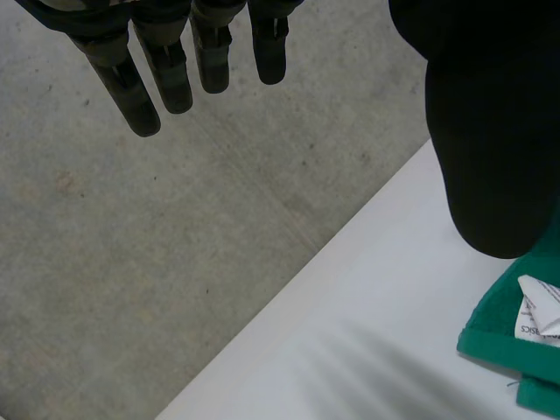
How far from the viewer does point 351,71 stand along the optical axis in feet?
2.388

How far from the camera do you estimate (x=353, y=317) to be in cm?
41.7

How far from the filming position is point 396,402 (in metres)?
0.277

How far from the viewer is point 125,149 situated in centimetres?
60.7

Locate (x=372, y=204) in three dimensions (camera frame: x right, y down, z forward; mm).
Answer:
(186, -18, 699)

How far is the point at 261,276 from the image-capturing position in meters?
0.671

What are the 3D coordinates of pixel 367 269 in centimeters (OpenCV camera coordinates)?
(12.2, 8.1, 48.7)

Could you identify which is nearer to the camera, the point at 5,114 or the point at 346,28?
the point at 5,114

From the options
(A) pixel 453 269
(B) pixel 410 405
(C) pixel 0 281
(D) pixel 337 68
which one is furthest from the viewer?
(D) pixel 337 68

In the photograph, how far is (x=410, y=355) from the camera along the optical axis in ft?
0.998

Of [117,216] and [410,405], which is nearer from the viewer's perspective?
[410,405]

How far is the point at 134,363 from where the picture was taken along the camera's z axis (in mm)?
607

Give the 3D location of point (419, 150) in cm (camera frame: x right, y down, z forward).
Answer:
(30.9, -14.0, 76.3)

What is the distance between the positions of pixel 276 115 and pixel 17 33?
17.90 inches

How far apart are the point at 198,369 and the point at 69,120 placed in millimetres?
499

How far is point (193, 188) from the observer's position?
638 millimetres

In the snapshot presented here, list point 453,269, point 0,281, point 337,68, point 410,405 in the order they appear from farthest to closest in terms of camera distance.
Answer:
point 337,68
point 0,281
point 453,269
point 410,405

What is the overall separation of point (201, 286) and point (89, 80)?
416mm

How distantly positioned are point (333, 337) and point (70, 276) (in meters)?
0.457

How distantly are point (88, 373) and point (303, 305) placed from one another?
1.283 ft

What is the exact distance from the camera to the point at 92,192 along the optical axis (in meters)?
0.592

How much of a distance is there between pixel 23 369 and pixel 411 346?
61.4 centimetres

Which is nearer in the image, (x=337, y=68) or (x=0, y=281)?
(x=0, y=281)
